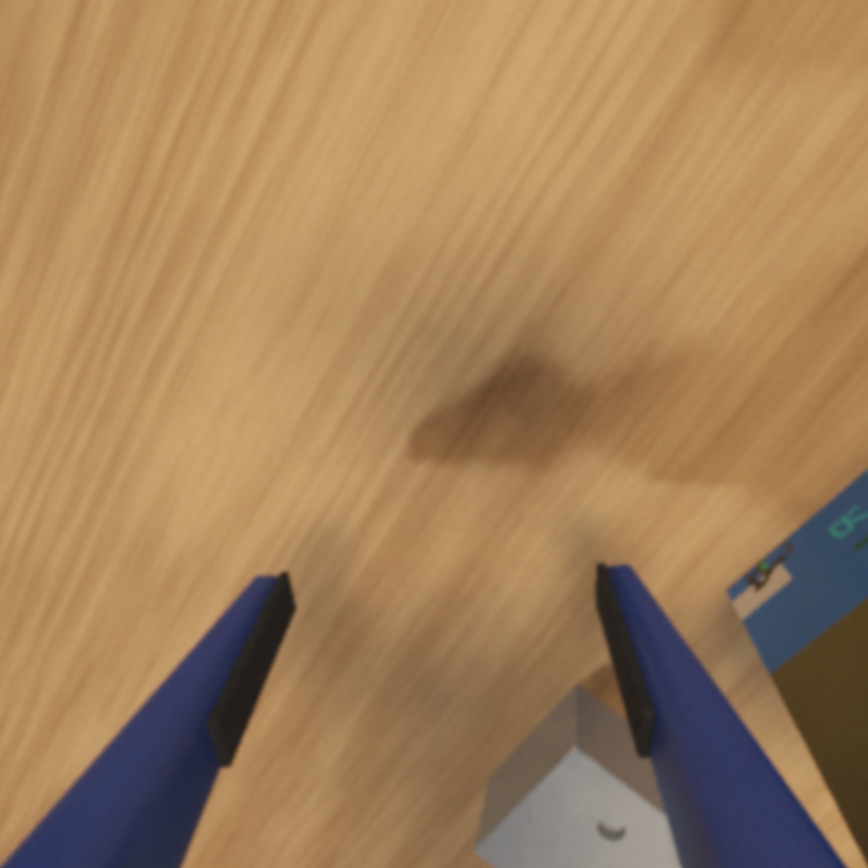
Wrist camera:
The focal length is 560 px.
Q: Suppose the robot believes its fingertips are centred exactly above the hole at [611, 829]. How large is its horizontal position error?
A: roughly 3.5in
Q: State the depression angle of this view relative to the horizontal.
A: roughly 71°
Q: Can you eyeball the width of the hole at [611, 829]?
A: roughly 0.3in
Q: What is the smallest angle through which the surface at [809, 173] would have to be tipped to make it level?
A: roughly 0°
